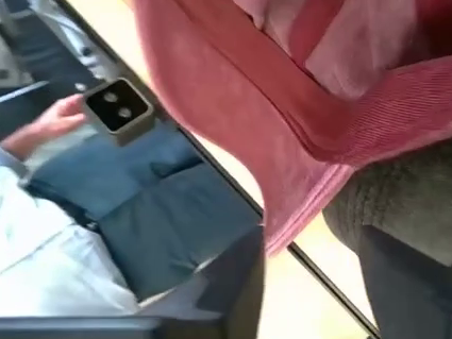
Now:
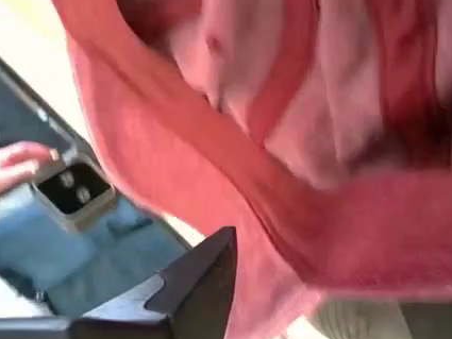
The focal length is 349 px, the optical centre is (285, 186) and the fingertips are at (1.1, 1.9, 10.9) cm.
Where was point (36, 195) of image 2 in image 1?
[86, 114]
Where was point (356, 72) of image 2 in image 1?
out of view
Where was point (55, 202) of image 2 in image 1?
[102, 118]
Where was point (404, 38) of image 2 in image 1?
out of view
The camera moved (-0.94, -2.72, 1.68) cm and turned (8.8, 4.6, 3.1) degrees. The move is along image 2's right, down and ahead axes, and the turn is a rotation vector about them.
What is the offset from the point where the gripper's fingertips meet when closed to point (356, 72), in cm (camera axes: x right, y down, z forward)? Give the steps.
Match in image 1: out of view, so can't triangulate
Depth ~ 9.9 cm
Right of the camera = (x - centre x) * depth / focal length = (356 - 285) * 9.9 / 349 = 2.0 cm
Down from the camera = (y - centre y) * depth / focal length = (72 - 186) * 9.9 / 349 = -3.2 cm
From the fingertips = (right, down, depth) - fingertips = (2.0, -3.2, 9.9) - (1.1, 1.9, 10.9) = (0.9, -5.1, -1.0) cm
If I closed now, would that point be between the fingertips? no
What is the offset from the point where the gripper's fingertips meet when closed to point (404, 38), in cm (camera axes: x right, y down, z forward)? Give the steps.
Match in image 1: out of view, so can't triangulate
Depth ~ 9.1 cm
Right of the camera = (x - centre x) * depth / focal length = (404 - 285) * 9.1 / 349 = 3.1 cm
Down from the camera = (y - centre y) * depth / focal length = (38 - 186) * 9.1 / 349 = -3.9 cm
From the fingertips = (right, down, depth) - fingertips = (3.1, -3.9, 9.1) - (1.1, 1.9, 10.9) = (2.0, -5.8, -1.8) cm
If I closed now, would that point be between the fingertips? no
